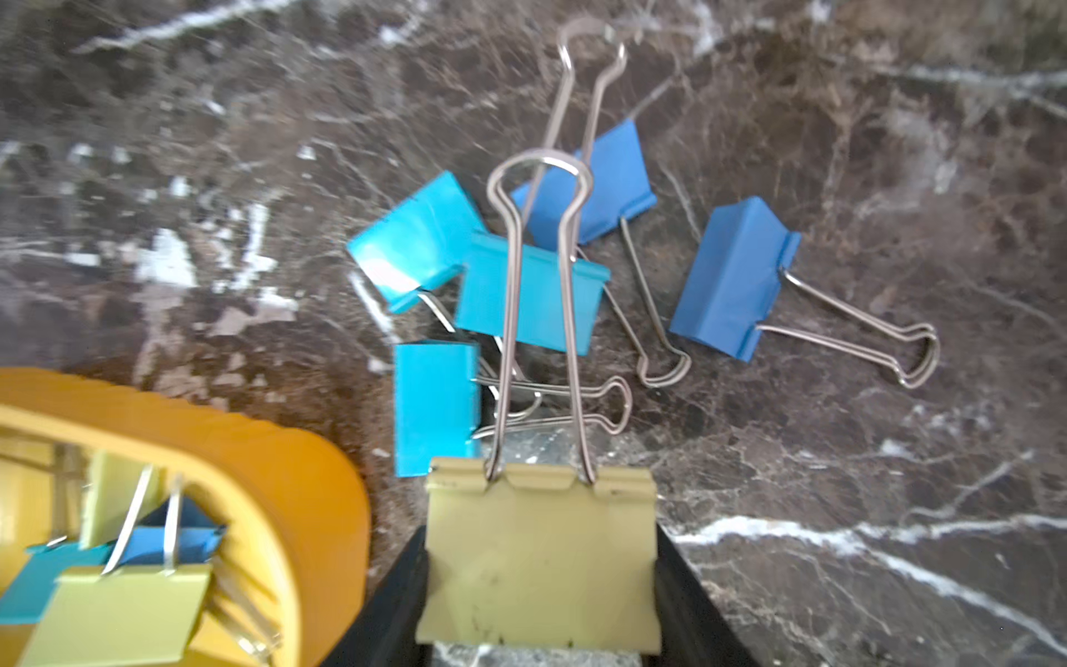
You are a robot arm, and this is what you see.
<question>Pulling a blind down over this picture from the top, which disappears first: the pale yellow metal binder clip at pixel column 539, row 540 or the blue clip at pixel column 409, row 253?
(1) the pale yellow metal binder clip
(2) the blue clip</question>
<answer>2</answer>
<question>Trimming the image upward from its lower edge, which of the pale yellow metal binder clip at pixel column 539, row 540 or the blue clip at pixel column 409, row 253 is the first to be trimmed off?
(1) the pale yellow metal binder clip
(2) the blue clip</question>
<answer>1</answer>
